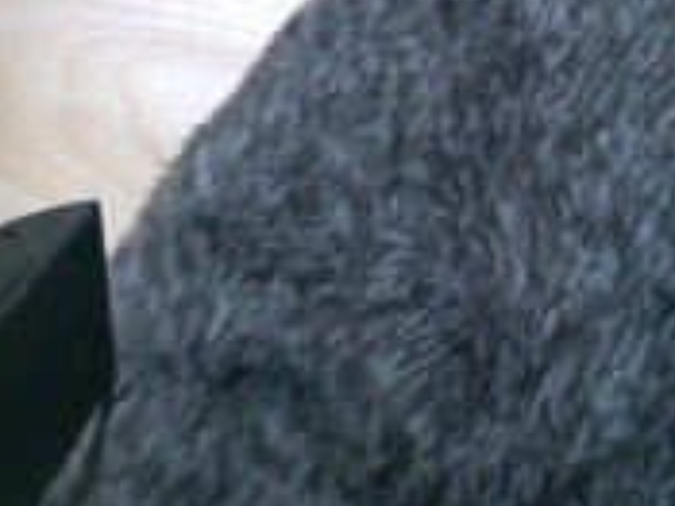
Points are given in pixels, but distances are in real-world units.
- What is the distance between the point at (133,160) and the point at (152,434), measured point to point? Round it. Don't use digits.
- six centimetres
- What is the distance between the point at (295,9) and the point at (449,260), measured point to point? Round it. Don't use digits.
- seven centimetres
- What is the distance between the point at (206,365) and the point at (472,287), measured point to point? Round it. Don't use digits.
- five centimetres
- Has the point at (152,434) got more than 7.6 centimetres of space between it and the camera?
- yes
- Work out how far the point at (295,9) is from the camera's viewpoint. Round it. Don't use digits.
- seventeen centimetres
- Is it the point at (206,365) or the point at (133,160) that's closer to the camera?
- the point at (206,365)
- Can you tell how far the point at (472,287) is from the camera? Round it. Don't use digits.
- thirteen centimetres
